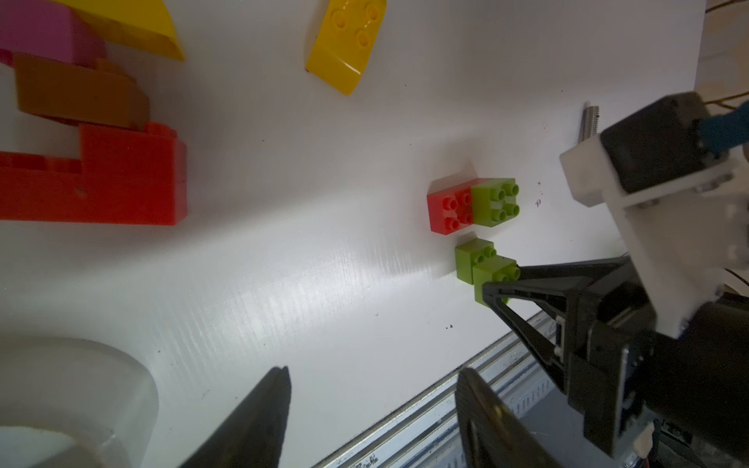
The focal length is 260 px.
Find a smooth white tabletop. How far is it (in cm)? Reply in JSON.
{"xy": [284, 263], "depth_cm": 17.9}
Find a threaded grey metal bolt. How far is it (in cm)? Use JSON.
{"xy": [591, 122], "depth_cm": 29.6}
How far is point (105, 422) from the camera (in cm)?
11.4
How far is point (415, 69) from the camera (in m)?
0.198
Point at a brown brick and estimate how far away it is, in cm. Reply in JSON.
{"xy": [72, 93], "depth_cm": 10.2}
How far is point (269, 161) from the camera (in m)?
0.165
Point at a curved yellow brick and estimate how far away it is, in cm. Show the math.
Position in the image: (345, 45)
Endpoints: (319, 30), (371, 49)
Apparent size = sqrt((371 - 319)^2 + (49 - 30)^2) = 55 px
Real size ≈ 3.2 cm
Depth = focal length * real size / apparent size = 260 * 3.2 / 55 = 15.1 cm
